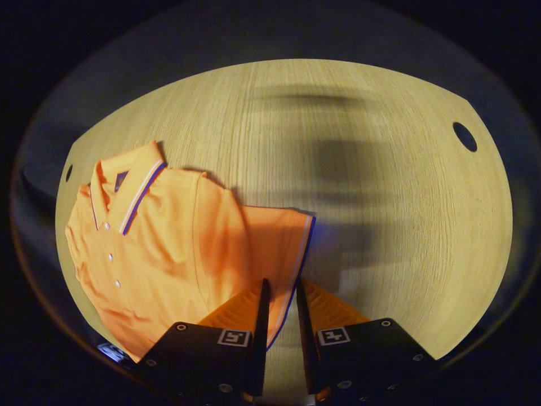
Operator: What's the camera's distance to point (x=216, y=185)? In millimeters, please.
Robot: Approximately 156 mm.
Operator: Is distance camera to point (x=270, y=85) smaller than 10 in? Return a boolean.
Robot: True
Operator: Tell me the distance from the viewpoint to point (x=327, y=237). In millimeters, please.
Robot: The depth is 141 mm.
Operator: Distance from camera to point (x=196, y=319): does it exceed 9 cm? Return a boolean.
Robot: True
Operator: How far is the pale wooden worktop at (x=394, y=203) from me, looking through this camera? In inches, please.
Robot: 5 in from the camera.
